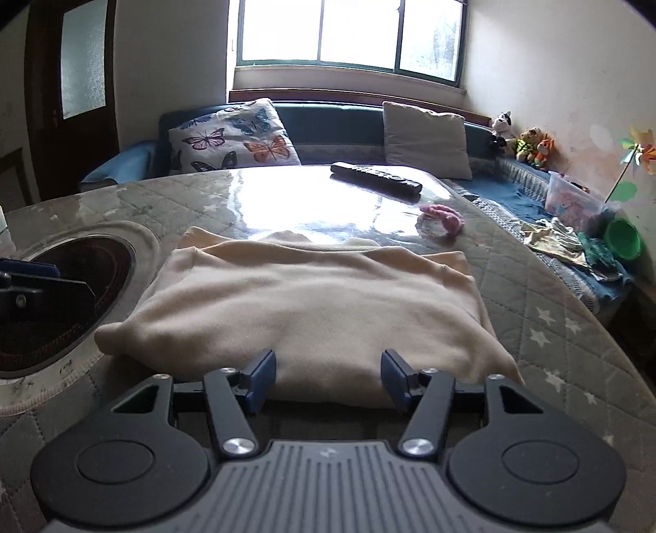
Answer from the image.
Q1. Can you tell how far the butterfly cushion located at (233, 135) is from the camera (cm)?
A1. 135.7 cm

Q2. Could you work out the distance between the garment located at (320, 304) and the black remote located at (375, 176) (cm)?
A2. 35.1 cm

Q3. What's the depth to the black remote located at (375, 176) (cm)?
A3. 48.6 cm

